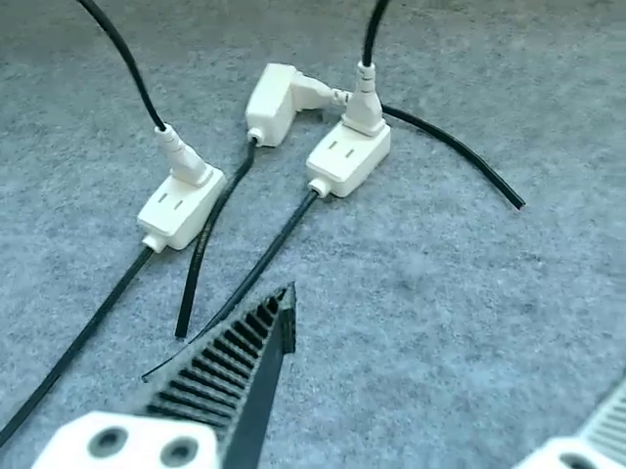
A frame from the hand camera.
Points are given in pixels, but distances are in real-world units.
The spot at pixel [77, 125] from the spot at pixel [171, 245], distance?
It comes to 5.5 inches.
Camera-to-spot at pixel [224, 408] range?
Depth: 3.4 inches.
Could you estimate how far the spot at pixel [171, 245] is from the camera?
9.3 inches or so.
How far back from the lens is the spot at pixel [77, 125]?
Its depth is about 12.1 inches.
Can you tell if the spot at pixel [263, 59] is more than 22 inches away from the camera?
No.
